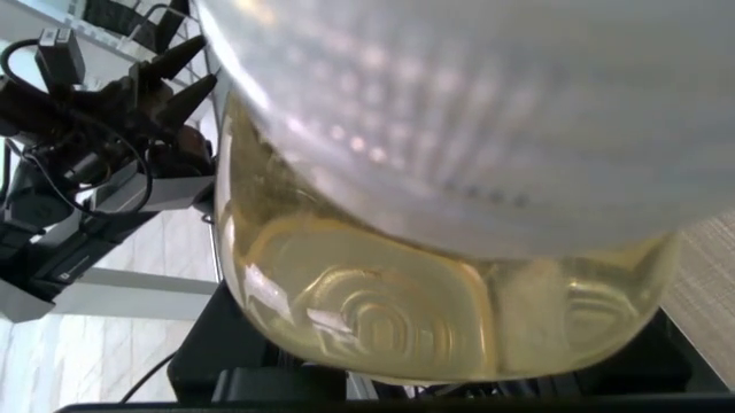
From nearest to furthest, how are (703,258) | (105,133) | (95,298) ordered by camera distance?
(703,258)
(105,133)
(95,298)

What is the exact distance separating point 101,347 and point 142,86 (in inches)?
84.31

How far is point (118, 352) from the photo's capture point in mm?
1857

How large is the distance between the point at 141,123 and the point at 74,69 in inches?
2.91

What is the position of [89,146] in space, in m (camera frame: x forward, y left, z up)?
(0.386, 0.288, 0.063)

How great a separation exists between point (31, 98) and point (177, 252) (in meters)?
1.737

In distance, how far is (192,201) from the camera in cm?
46.0

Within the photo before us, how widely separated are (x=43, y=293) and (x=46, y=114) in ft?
0.772

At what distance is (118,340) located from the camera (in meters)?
1.898

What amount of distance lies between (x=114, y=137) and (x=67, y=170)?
6.4 centimetres

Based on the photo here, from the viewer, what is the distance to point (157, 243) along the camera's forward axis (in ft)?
6.799

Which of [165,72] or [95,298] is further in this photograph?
[95,298]

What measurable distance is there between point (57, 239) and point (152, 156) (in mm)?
159

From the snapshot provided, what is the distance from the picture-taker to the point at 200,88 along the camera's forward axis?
35.9 centimetres

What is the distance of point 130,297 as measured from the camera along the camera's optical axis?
1369 millimetres

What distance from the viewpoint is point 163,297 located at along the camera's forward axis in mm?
1454

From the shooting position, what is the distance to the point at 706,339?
26.9 centimetres

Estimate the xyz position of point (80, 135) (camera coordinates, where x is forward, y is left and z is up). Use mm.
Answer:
(378, 290, 72)

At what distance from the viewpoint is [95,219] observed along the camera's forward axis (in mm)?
435

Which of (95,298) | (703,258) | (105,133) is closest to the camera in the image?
(703,258)

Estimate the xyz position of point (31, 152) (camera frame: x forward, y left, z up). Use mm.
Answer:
(372, 335, 55)

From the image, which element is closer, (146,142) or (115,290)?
(146,142)

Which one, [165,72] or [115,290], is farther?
[115,290]
